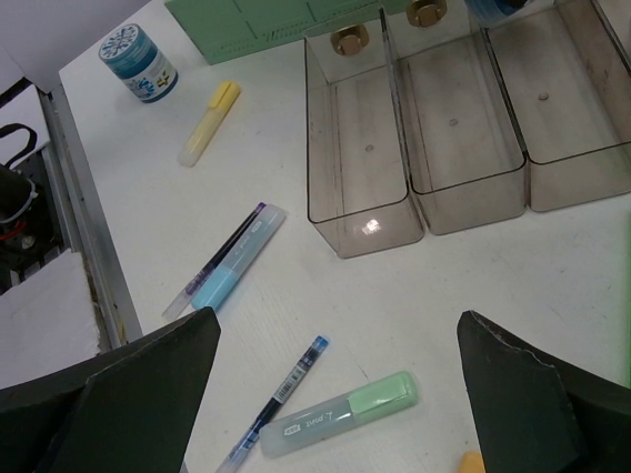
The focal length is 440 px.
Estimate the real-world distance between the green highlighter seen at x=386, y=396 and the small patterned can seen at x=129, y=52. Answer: About 0.518m, straight-line.
